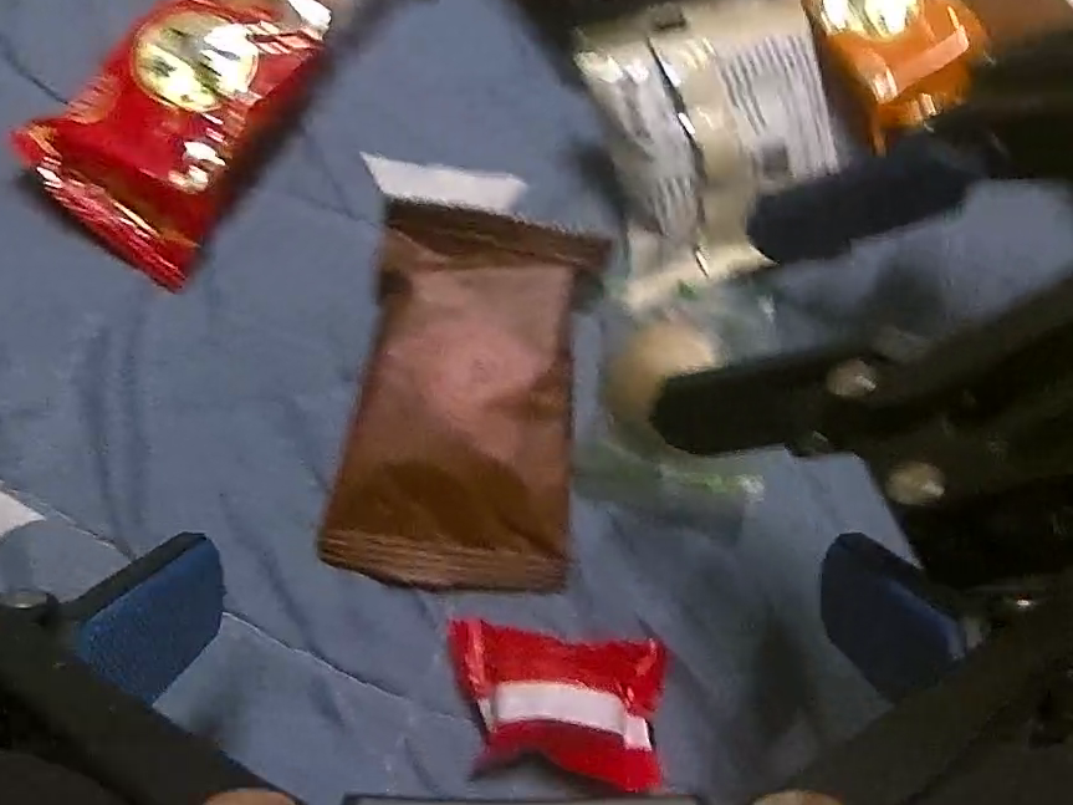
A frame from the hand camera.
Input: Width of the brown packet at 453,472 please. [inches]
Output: approximately 1.9 inches
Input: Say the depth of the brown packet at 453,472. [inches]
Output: approximately 7.9 inches
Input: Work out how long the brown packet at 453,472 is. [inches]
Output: approximately 3.5 inches
